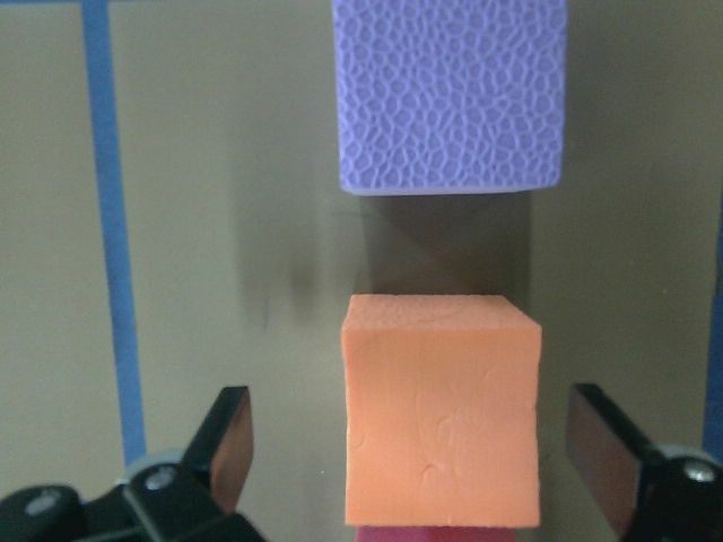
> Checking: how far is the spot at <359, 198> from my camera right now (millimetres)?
201 mm
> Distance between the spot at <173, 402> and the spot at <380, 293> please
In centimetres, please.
9.6 cm
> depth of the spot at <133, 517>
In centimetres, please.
9.0 cm
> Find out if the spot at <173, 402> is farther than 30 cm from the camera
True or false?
false
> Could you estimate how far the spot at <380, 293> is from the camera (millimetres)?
206 mm
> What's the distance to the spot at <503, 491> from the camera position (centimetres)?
15.7 cm
